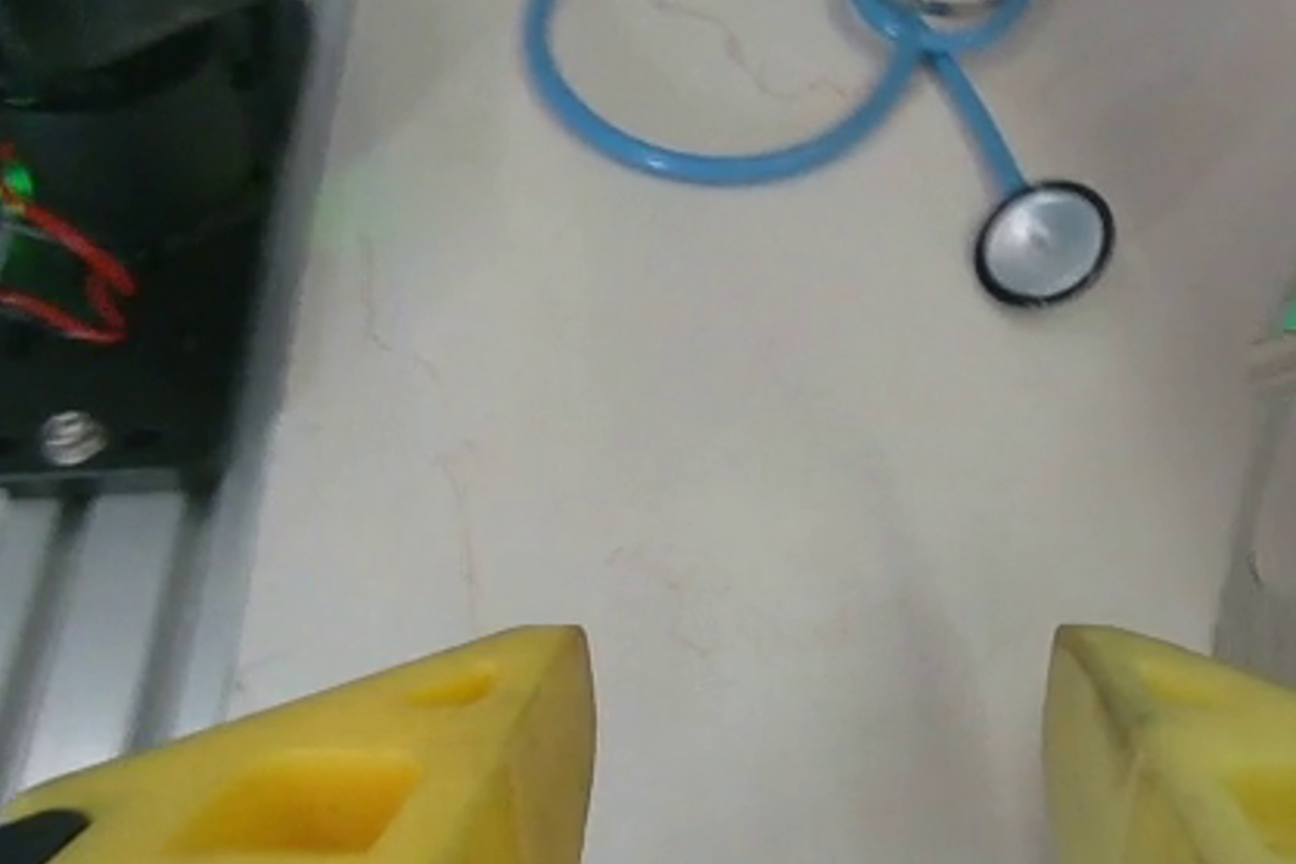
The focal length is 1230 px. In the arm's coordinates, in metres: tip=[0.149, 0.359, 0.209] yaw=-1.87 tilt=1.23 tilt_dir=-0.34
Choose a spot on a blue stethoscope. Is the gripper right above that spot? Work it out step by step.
Blue stethoscope: pixel (1045, 243)
Spot straight below the gripper: below the image
Error right in the image ≈ 0.095 m
Error up in the image ≈ 0.228 m
Image right, in the arm's axes = (cos(yaw), sin(yaw)) = (cos(-1.87), sin(-1.87)) = (-0.295, -0.956)
Image up, in the arm's axes = (-sin(yaw), cos(yaw)) = (0.956, -0.295)
Move = error right × image right + error up × image up = 0.095 × (-0.295, -0.956) + 0.228 × (0.956, -0.295) = (0.190, -0.158) m
Target = tip + move = (0.149, 0.359) + (0.190, -0.158) = (0.339, 0.201) m
Distance to move = √(0.190² + (-0.158)²) = 0.247 m
Lined up (within 0.02 m)? 0.247 ≥ 0.02, so no
